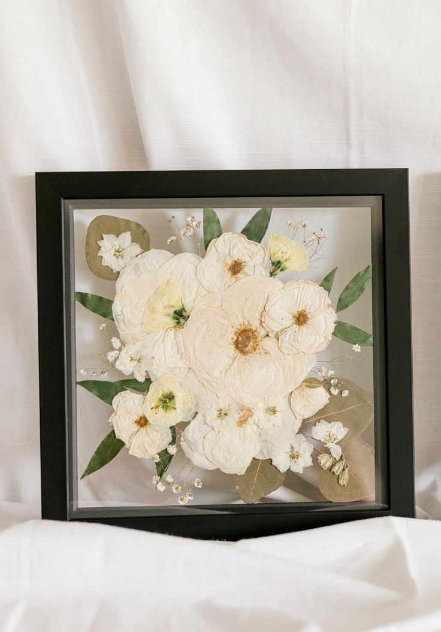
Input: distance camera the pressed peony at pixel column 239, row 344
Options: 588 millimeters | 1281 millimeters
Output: 588 millimeters
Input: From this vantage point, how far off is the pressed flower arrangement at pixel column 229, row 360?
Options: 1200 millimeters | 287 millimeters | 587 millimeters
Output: 587 millimeters
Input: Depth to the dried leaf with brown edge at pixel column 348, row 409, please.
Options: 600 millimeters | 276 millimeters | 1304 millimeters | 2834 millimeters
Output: 600 millimeters
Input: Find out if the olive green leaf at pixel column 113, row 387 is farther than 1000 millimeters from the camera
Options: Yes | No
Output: No
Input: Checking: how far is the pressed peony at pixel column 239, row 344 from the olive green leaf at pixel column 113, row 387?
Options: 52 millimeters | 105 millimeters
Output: 105 millimeters
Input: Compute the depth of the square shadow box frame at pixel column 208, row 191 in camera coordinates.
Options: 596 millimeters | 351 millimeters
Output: 596 millimeters
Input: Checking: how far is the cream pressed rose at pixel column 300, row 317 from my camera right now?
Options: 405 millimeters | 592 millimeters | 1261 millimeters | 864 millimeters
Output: 592 millimeters
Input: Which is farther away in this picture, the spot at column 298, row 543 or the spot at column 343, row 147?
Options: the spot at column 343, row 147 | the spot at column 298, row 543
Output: the spot at column 343, row 147
